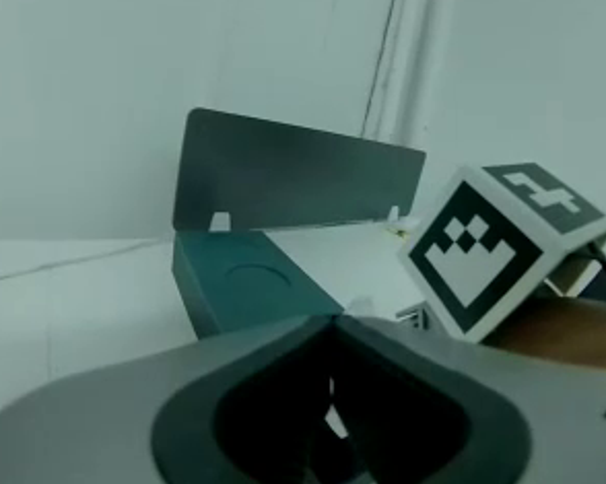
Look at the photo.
In this image, the depth of the point at x=369, y=97 is roughly 35.4 inches.
Measured in 3D, the distance from the point at x=246, y=283 to the point at x=411, y=244 is 11.0 inches.
In this image, the depth of the point at x=547, y=7 is roughly 26.4 inches.
From where the picture was taken, the point at x=246, y=283 is about 15.8 inches away.
Between the point at x=468, y=231 and the point at x=273, y=163, the object deeper in the scene is the point at x=273, y=163.
The Euclidean distance from the point at x=369, y=97 to the point at x=273, y=163 measures 18.6 inches.
In the real scene, the point at x=89, y=75 and the point at x=468, y=231 are separated by 24.9 inches, point to point.
The point at x=89, y=75 is at a depth of 17.8 inches.
